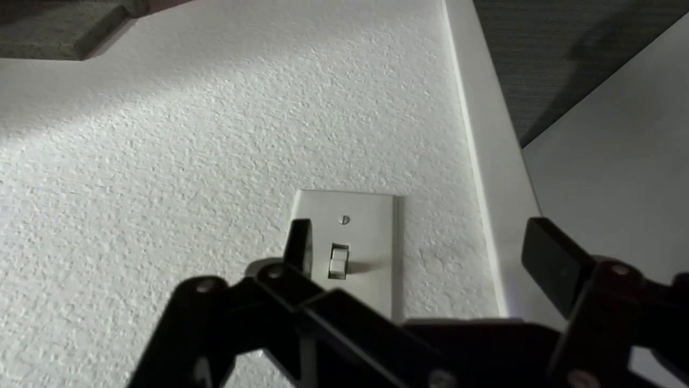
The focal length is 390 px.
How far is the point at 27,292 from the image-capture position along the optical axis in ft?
0.72

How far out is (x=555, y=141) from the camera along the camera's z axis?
122.9cm

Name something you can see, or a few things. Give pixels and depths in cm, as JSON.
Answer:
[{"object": "switch", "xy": [339, 262], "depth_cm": 21.9}]

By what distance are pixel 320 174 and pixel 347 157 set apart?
27 mm

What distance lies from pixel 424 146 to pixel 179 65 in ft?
0.82

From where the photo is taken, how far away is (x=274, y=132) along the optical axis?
31.4cm

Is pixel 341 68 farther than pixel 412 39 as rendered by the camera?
No

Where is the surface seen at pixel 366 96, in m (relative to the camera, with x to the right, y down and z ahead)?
(0.017, -0.086, 0.346)

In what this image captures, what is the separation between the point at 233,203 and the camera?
0.27 meters

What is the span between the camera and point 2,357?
197mm

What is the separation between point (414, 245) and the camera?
0.791 ft

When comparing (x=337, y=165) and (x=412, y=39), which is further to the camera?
(x=412, y=39)

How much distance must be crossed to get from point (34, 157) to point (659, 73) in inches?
46.70

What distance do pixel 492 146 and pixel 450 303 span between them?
0.13 m

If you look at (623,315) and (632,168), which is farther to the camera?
(632,168)

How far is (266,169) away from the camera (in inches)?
11.26

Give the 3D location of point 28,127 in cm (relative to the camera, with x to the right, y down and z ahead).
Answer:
(-25.9, -5.5, 32.2)

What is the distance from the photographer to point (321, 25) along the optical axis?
43.4 centimetres
